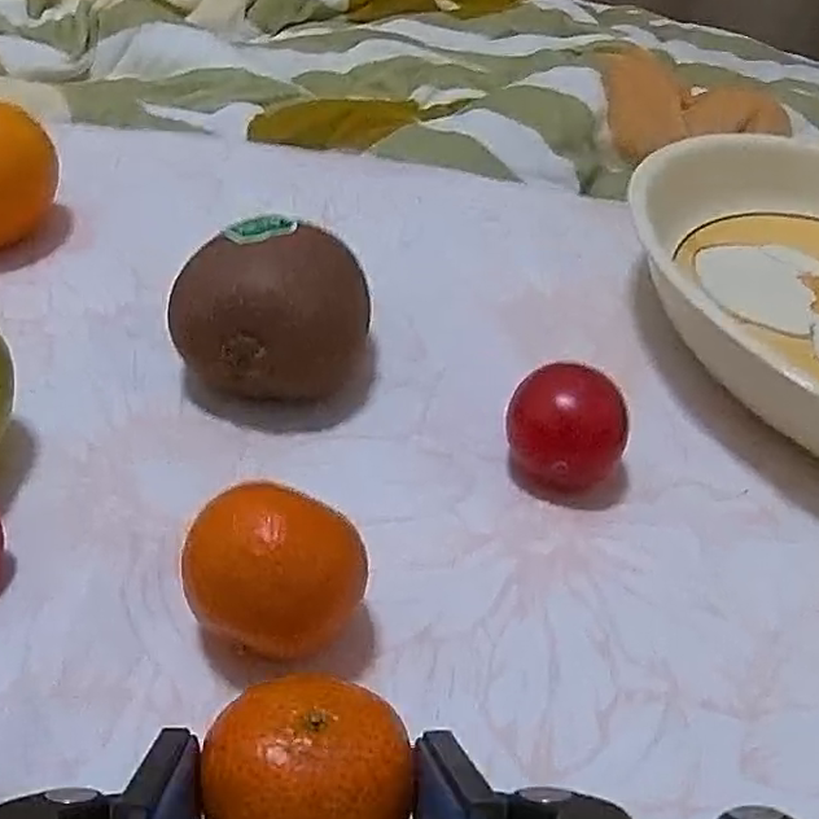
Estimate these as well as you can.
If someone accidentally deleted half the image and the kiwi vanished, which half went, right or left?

Left

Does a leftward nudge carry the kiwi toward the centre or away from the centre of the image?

Away from the centre

